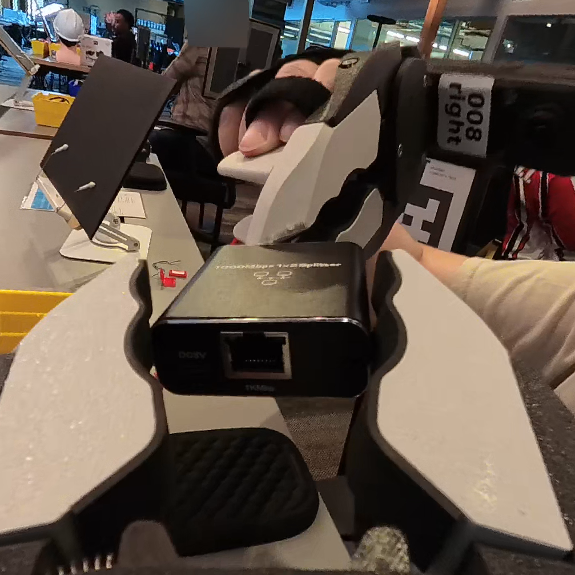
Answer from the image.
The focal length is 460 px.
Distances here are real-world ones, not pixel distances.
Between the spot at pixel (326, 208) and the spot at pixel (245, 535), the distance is 320 mm.
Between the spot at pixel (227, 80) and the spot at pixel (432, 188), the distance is 1316 mm.
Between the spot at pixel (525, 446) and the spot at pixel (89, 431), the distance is 69 mm.
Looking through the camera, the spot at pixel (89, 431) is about 72 mm away.
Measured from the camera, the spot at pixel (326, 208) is 207 mm away.
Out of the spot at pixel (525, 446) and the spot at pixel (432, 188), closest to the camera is the spot at pixel (525, 446).
